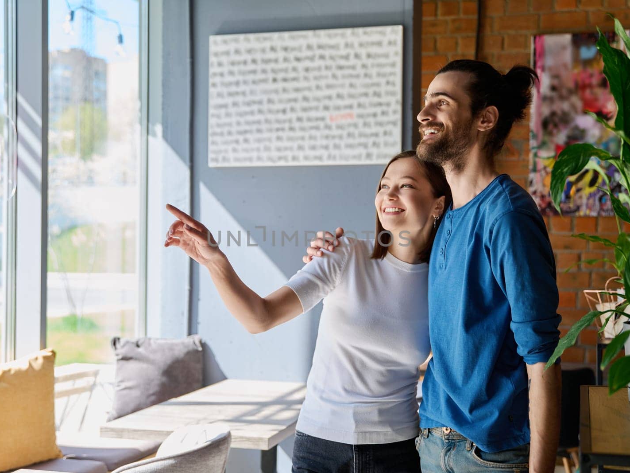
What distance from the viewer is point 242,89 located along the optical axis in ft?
10.8

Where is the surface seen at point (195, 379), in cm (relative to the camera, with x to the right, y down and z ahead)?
(-59, 70, 331)

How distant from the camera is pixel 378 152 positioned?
3119mm

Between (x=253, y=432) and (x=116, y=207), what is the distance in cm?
184

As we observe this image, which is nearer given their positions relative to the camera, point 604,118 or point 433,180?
point 433,180

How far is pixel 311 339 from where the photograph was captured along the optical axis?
10.6 feet

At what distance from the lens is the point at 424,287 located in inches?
68.1

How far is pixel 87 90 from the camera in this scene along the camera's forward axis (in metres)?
3.52

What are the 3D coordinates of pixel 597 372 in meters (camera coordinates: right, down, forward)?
(0.91, 0.44, 2.18)

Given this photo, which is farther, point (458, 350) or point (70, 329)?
point (70, 329)

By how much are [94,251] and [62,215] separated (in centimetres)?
31

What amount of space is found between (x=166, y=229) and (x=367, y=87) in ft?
4.26

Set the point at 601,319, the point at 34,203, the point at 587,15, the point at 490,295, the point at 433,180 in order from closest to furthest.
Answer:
the point at 490,295
the point at 433,180
the point at 34,203
the point at 601,319
the point at 587,15

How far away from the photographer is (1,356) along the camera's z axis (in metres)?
3.00

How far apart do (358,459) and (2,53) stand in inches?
95.4

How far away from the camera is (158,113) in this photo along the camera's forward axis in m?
3.65

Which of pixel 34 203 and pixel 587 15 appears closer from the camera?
pixel 34 203

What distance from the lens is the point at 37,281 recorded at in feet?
9.97

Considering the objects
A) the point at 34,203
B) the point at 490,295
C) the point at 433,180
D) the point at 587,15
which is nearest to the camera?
the point at 490,295

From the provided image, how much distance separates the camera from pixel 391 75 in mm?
3102

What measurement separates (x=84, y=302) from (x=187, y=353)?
661 millimetres

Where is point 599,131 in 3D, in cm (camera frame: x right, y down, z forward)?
(177, -65, 421)

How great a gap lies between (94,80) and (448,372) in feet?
9.14
